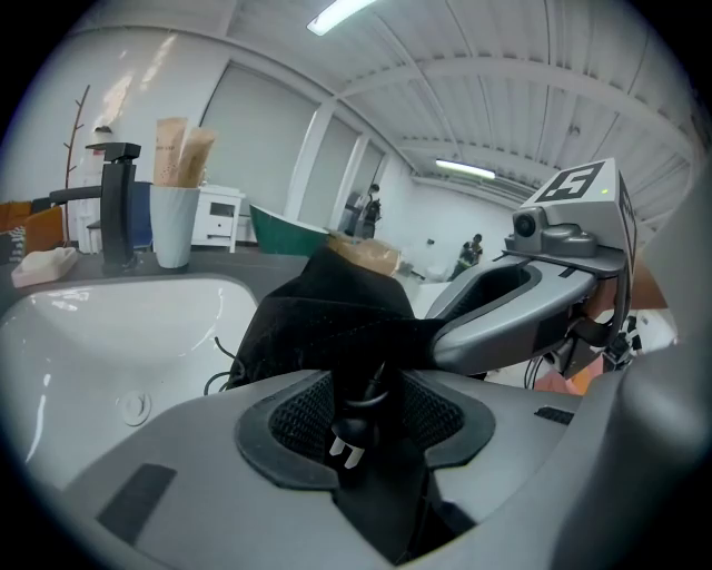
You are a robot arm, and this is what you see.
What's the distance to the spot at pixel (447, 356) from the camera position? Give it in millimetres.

74

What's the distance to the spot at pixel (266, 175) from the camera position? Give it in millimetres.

2148

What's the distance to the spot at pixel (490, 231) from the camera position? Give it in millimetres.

3366

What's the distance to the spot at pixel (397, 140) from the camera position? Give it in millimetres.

3120

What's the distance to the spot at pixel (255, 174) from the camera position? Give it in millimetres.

2025

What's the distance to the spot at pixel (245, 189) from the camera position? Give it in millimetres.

2040

